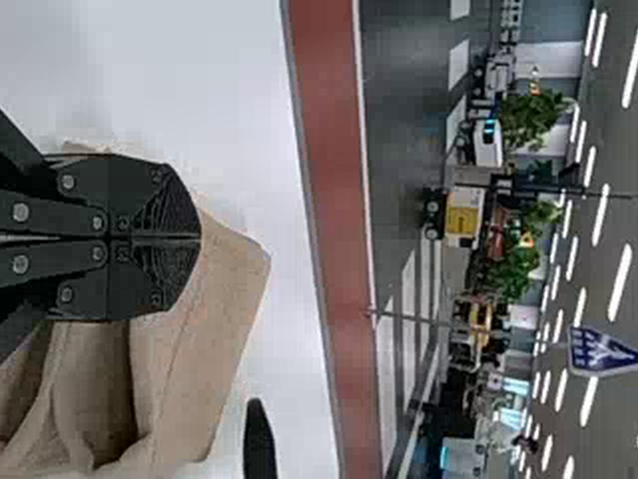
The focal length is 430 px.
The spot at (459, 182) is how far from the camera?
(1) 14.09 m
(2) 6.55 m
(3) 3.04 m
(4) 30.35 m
(2)

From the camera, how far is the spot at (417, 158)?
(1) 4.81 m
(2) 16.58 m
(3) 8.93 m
(1)

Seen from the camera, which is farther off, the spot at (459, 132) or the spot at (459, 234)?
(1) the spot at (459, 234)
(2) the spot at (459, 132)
(2)

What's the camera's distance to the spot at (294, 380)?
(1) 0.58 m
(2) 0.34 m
(1)

